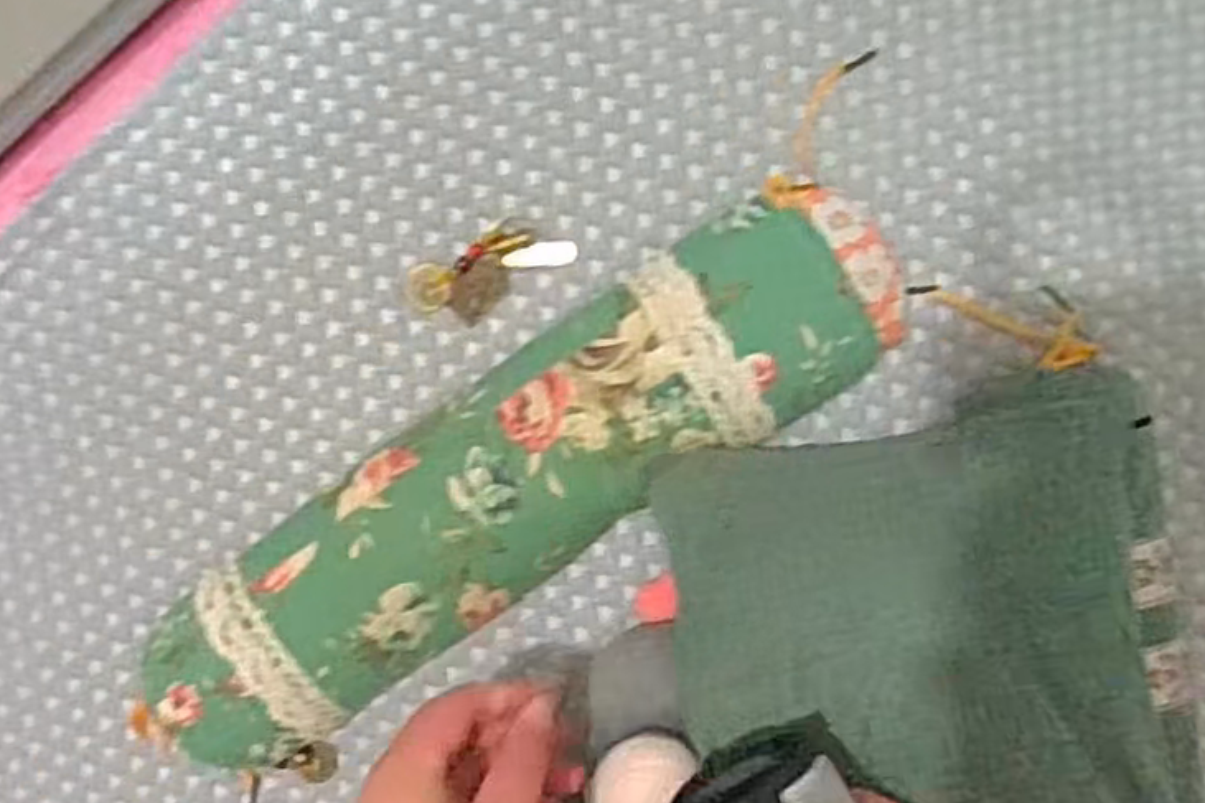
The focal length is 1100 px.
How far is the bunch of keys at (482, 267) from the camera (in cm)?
56.0
